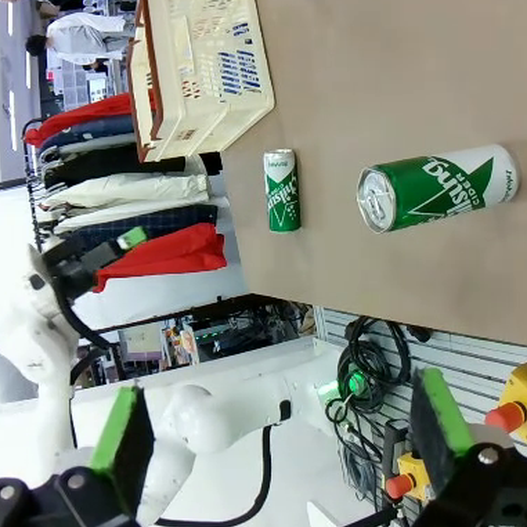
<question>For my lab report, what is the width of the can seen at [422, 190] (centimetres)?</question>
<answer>4.7 cm.</answer>
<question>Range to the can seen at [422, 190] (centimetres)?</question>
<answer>35.1 cm.</answer>
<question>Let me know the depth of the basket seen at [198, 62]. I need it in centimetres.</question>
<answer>79.9 cm.</answer>
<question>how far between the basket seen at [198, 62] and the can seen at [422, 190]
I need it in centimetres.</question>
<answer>57.6 cm.</answer>
